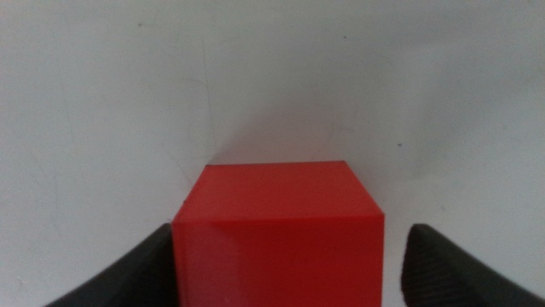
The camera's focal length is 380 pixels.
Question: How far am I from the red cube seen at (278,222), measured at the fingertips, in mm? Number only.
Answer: 37

